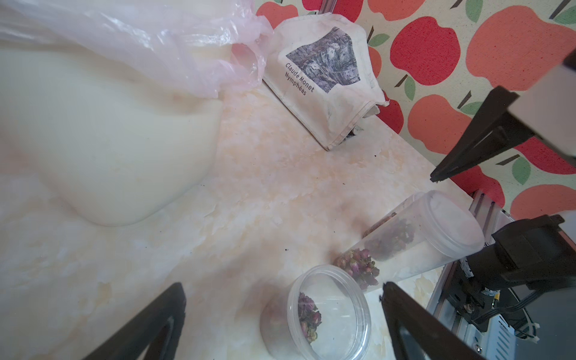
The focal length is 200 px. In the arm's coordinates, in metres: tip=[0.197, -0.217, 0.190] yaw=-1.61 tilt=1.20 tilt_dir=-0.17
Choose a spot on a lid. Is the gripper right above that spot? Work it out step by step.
Lid: at (457, 239)
Where the gripper would land: (235, 330)
Error right in the picture ≈ 0.162 m
Error up in the picture ≈ 0.051 m
Picture right, in the arm's axes = (cos(yaw), sin(yaw)) = (cos(-1.61), sin(-1.61)) = (-0.039, -0.999)
Picture up, in the arm's axes = (-sin(yaw), cos(yaw)) = (0.999, -0.039)
Move = error right * picture right + error up * picture up = 0.162 * (-0.039, -0.999) + 0.051 * (0.999, -0.039) = (0.045, -0.164) m
New position = tip + move = (0.197, -0.217) + (0.045, -0.164) = (0.242, -0.381) m
Length of the move = sqrt(0.045^2 + (-0.164)^2) = 0.170 m
Lined up (within 0.02 m)? 0.170 >= 0.02, so no
